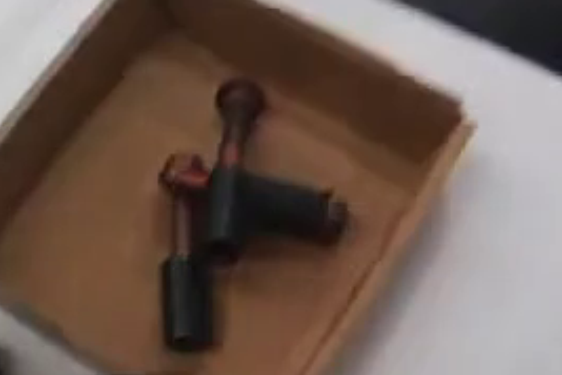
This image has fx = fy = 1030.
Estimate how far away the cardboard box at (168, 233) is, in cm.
41.8
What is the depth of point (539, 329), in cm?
40.0
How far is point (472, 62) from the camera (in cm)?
45.3
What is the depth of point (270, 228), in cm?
40.8
